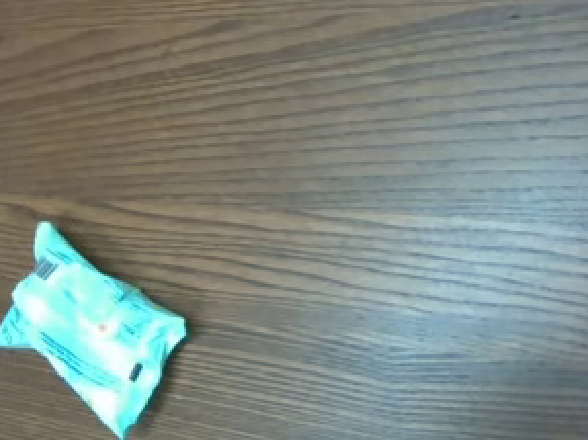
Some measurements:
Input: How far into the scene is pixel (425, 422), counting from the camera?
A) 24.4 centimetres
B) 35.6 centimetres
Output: B) 35.6 centimetres
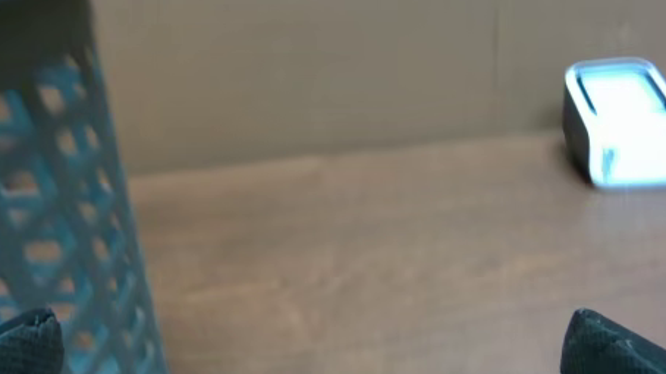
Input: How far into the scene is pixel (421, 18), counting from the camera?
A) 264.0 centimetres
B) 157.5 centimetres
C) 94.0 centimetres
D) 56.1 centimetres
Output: D) 56.1 centimetres
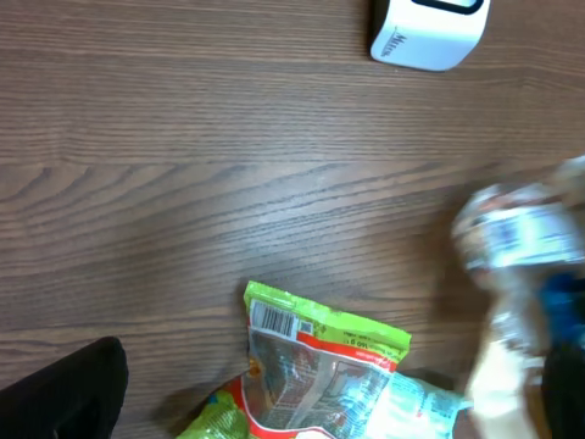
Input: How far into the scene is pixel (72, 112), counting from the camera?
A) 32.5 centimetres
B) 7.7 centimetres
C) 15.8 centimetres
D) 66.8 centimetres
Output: A) 32.5 centimetres
